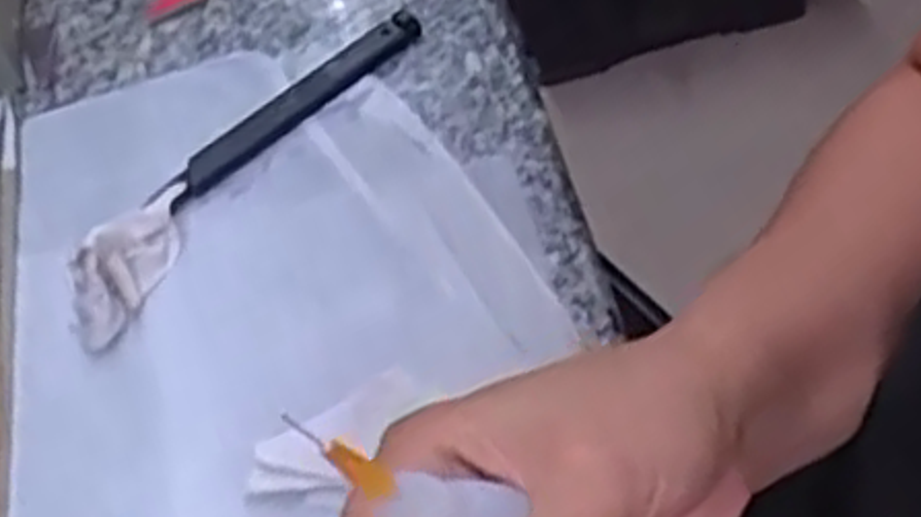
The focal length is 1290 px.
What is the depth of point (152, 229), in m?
0.50
